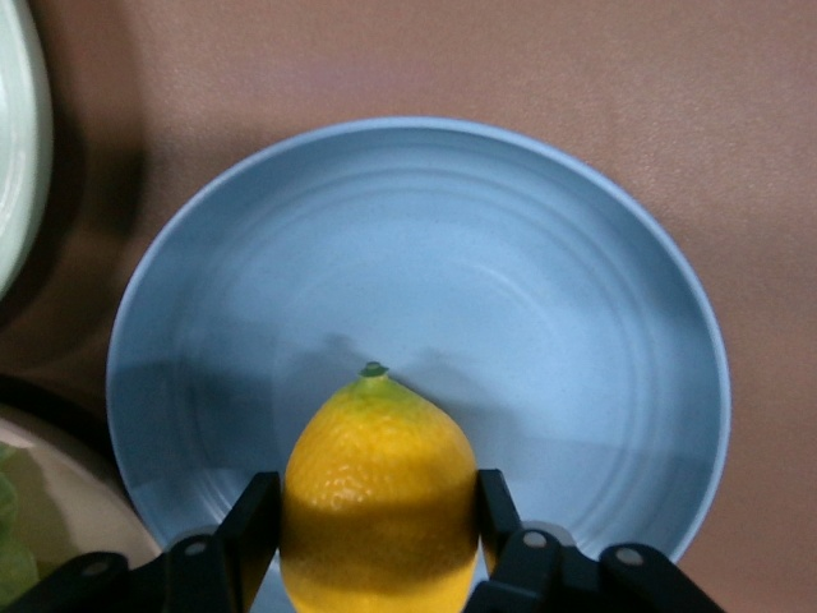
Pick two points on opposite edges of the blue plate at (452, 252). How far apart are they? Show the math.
True size: about 18.6 cm
Edges: (115, 326), (721, 343)
Size in pixels = sqrt((721 - 115)^2 + (343 - 326)^2) = 606 px
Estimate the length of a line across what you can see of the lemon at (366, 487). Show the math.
True size: about 5.5 cm
Edges: (284, 487), (474, 487)
Size in pixels = 474 - 284 = 190 px
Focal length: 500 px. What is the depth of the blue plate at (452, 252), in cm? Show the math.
Depth = focal length * true size / size in pixels = 500 * 18.6 / 606 = 15.3 cm
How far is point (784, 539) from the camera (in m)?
0.192
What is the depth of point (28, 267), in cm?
18.0
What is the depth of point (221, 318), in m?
0.169
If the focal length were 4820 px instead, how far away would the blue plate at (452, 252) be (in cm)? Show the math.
Depth = focal length * true size / size in pixels = 4820 * 18.6 / 606 = 147.9 cm
